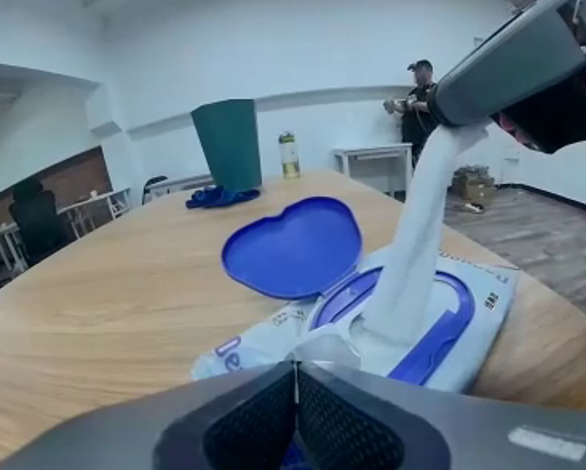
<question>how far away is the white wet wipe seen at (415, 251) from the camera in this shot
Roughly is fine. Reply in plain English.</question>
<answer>I'd say 11 cm.</answer>
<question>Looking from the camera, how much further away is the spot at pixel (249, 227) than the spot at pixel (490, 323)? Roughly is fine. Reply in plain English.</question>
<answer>Just about 7 cm.</answer>
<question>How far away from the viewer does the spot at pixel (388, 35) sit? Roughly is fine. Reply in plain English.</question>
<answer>Roughly 236 cm.</answer>
